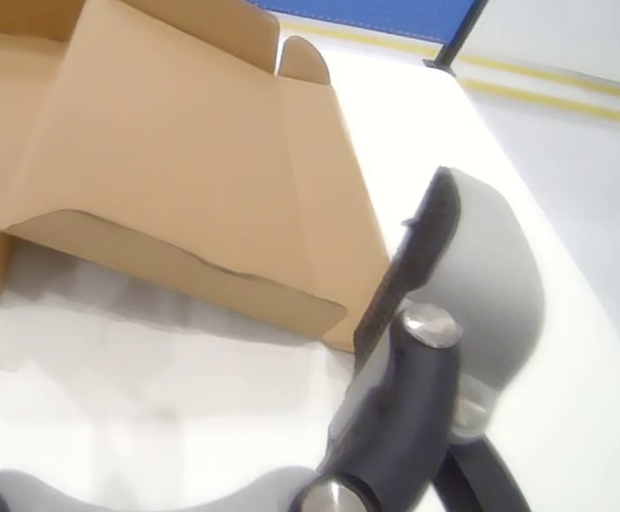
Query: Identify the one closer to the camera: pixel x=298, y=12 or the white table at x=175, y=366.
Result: the white table at x=175, y=366
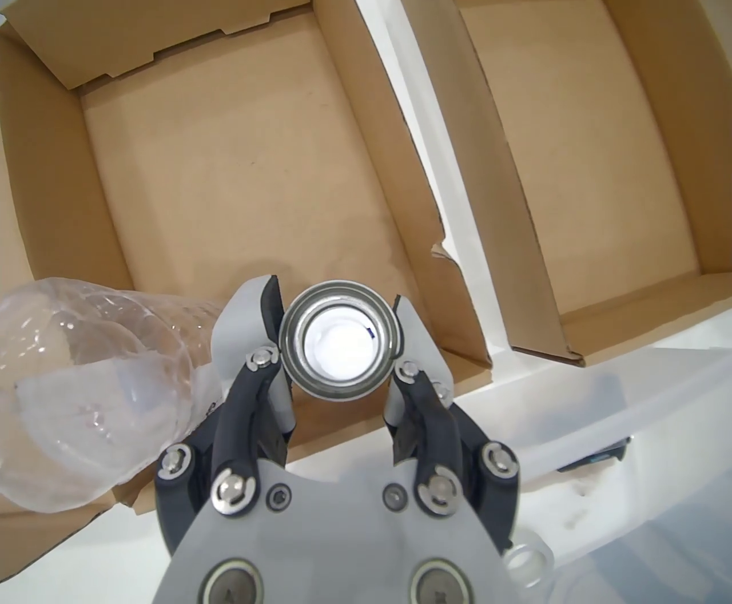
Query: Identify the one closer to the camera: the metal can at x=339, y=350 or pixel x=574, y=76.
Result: the metal can at x=339, y=350
